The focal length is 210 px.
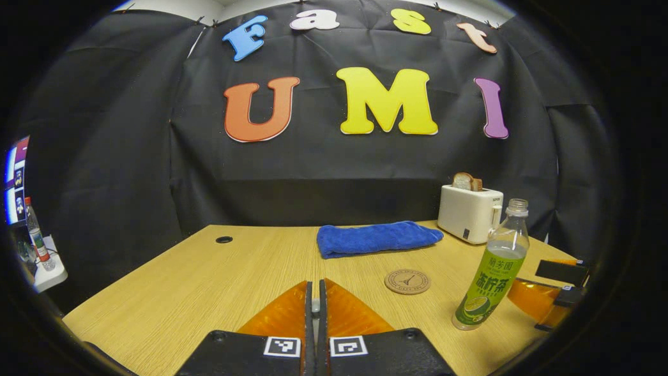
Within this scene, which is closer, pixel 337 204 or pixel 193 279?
pixel 193 279

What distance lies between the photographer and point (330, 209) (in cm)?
68.7

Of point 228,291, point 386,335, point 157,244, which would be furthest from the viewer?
point 157,244

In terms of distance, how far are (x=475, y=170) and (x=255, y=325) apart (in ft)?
2.693

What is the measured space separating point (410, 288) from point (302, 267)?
233 mm

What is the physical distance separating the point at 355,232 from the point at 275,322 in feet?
1.632

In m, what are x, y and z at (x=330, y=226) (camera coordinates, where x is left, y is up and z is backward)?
(0.010, -0.136, -0.618)

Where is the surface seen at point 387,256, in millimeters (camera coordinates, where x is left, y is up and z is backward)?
(-130, -182, -451)

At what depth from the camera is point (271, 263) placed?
1.369 feet

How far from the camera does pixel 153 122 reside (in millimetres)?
542

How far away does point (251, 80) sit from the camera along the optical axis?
0.673 metres

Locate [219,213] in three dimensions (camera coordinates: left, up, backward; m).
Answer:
(0.457, -0.112, -0.718)

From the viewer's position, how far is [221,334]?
0.180 feet

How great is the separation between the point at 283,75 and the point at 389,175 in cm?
58.7

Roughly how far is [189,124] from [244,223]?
53.2cm

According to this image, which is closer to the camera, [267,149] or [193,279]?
[193,279]

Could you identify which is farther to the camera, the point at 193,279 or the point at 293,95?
the point at 293,95

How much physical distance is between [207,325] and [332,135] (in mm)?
667

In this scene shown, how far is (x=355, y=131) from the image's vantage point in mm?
660

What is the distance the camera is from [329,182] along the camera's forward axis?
0.668 metres

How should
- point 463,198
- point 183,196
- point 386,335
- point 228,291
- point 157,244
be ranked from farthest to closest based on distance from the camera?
point 183,196
point 157,244
point 463,198
point 228,291
point 386,335

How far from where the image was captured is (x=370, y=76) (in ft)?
2.073

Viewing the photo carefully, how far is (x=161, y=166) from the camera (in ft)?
1.977
